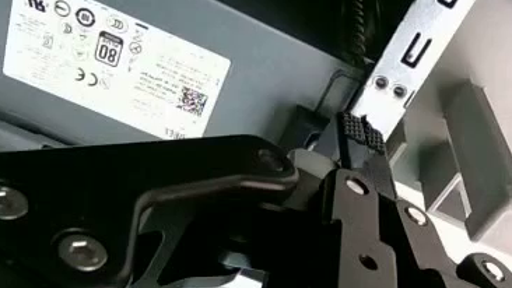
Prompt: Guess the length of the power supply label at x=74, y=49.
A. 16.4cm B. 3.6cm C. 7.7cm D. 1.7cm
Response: C

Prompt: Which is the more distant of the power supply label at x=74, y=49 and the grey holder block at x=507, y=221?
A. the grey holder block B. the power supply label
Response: A

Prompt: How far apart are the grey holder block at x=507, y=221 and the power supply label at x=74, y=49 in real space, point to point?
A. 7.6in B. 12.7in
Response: A

